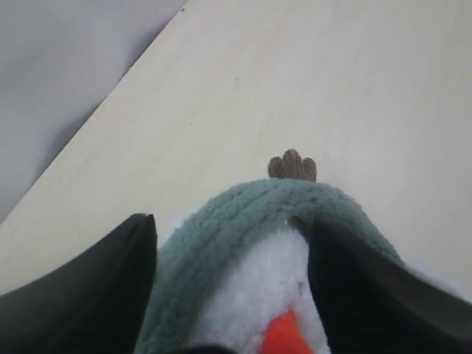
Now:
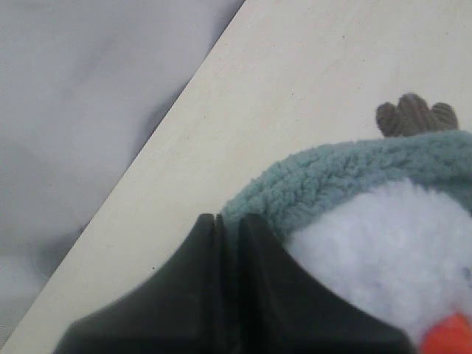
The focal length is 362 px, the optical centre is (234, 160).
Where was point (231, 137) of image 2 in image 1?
[135, 160]
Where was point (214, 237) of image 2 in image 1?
on the gripper
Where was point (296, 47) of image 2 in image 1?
[198, 83]
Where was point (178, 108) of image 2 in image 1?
[88, 128]
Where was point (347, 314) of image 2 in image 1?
on the gripper
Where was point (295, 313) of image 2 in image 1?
on the gripper
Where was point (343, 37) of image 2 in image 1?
[236, 79]
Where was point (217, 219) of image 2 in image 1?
on the gripper
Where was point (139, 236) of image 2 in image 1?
[40, 250]
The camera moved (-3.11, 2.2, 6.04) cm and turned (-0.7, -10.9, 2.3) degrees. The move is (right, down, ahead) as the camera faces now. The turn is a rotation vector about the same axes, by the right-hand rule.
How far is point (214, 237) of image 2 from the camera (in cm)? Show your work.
Match in image 1: it moves with the camera, so can't triangulate
Estimated depth: about 9.7 cm
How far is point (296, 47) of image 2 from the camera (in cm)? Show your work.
Match in image 1: (198, 83)
Lens distortion: small
With the camera's turn undone = (198, 83) rotated by (0.7, 10.9, -2.3) degrees = (264, 79)
Shift in x = 264 - 296 = -32 px
Pixels from centre = 264 - 234 = 30 px
Depth = (focal length * move right - pixels from centre * move ahead) / shift = (362 * (-3.11) - 30 * 6.04) / (-32) = (-1125.82 - 181.2) / (-32) = -1307.02 / (-32) = 40.8 cm
